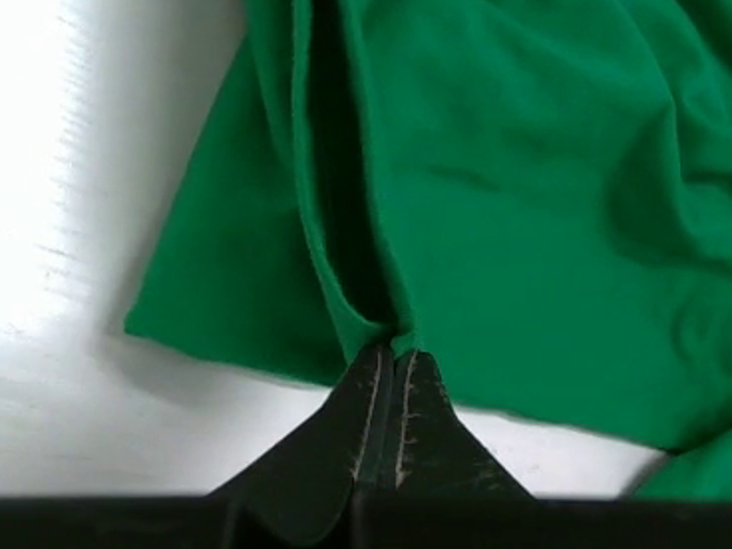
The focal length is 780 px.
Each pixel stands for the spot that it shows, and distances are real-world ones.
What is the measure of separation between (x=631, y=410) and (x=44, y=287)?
222 millimetres

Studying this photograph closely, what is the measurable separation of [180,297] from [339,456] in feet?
0.32

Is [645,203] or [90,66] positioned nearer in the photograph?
[90,66]

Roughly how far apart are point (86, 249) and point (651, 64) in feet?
0.69

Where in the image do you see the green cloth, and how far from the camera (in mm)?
[542, 132], 261 mm

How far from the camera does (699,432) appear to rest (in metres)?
0.33

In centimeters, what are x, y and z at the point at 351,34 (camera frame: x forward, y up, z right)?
(20.3, 6.2, -0.4)

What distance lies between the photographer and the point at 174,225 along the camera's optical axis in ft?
0.60

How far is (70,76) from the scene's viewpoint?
0.17 m

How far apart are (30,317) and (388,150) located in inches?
4.21

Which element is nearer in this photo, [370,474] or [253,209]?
[370,474]

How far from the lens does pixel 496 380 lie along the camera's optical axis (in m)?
0.26

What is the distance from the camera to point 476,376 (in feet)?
0.82

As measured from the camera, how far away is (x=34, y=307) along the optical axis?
0.17 metres

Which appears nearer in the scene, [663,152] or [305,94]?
[305,94]

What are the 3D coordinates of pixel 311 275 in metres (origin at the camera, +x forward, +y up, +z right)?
(0.200, 0.000, -0.014)

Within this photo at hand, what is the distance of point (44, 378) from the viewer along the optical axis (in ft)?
0.54

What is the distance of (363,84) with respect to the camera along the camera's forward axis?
0.20 metres
